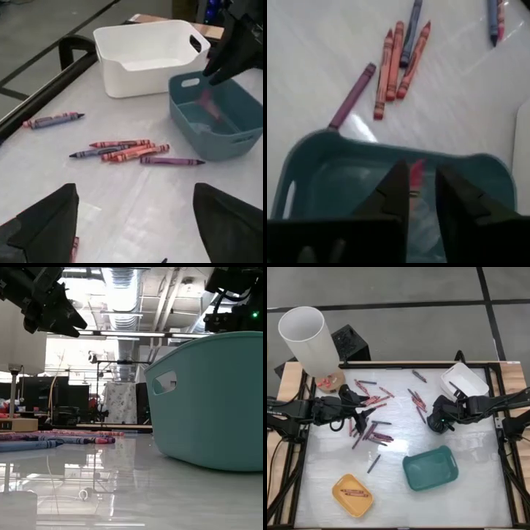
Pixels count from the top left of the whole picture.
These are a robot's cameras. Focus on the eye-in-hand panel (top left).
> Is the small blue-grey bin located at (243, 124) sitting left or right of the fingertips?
right
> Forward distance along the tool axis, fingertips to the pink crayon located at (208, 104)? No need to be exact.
0.38 meters
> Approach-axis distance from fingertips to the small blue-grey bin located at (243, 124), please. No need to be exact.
0.31 meters
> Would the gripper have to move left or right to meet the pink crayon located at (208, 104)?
right
